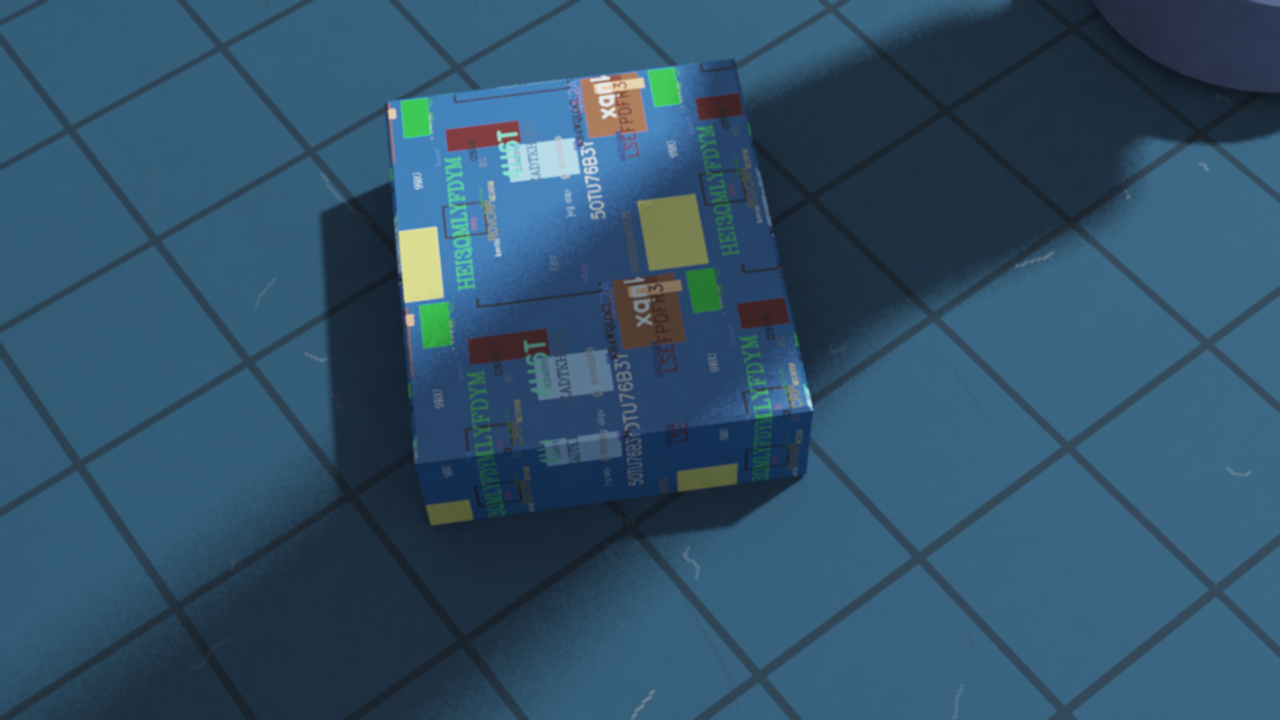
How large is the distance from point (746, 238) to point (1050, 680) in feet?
0.338

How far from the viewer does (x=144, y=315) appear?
15.29 inches

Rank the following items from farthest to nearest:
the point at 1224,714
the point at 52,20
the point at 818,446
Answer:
the point at 52,20, the point at 818,446, the point at 1224,714

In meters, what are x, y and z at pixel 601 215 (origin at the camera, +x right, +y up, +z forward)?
(-0.008, 0.029, 0.367)

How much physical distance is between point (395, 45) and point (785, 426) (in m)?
0.146

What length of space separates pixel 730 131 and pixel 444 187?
0.197ft

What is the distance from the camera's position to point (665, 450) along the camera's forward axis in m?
0.347

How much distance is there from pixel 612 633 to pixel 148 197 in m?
0.148

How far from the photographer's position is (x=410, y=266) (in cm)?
36.1

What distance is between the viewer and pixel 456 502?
352 mm

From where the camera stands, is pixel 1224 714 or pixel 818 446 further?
pixel 818 446

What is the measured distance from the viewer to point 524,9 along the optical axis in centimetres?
43.2

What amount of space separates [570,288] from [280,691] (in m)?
0.094

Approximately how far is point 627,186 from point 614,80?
2.8 centimetres

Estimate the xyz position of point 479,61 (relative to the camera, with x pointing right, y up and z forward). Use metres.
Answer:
(-0.037, 0.069, 0.424)

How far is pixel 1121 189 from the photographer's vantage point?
0.400 metres

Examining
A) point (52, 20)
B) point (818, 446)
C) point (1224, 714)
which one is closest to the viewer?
point (1224, 714)

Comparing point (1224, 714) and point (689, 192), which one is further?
point (689, 192)

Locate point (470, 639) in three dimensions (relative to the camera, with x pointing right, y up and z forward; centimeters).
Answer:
(-3.2, -5.3, 34.7)

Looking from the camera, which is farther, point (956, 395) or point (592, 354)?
point (956, 395)

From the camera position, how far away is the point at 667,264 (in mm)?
360

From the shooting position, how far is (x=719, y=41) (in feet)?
1.396

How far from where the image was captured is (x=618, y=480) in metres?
0.354
